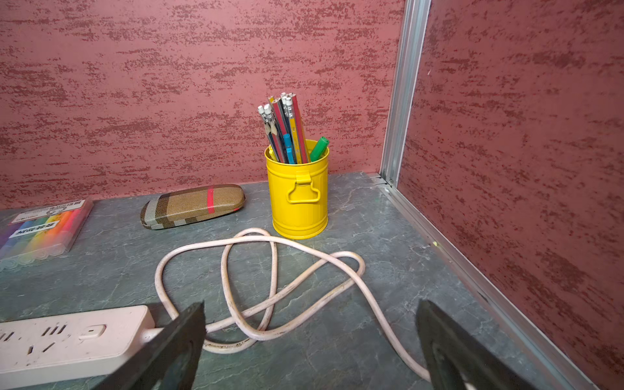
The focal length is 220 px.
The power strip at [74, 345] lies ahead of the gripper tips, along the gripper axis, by 4.7 cm.
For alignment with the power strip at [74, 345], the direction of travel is left.
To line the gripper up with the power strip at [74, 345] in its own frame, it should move 19.9 cm to the left and 10.5 cm down.
